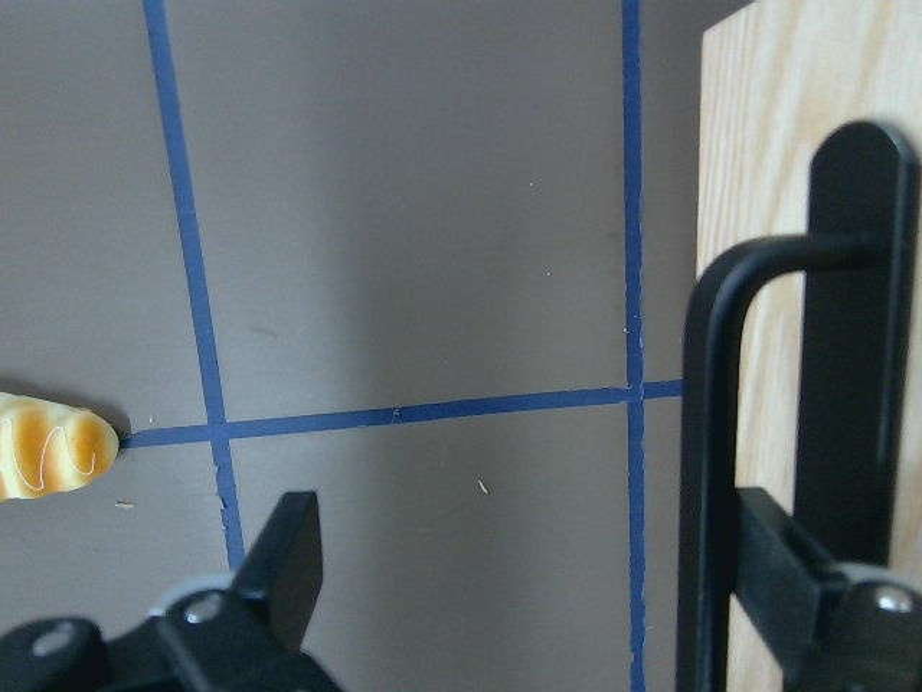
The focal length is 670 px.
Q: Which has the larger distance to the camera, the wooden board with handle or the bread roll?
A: the bread roll
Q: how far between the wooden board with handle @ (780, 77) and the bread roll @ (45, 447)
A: about 36.1cm
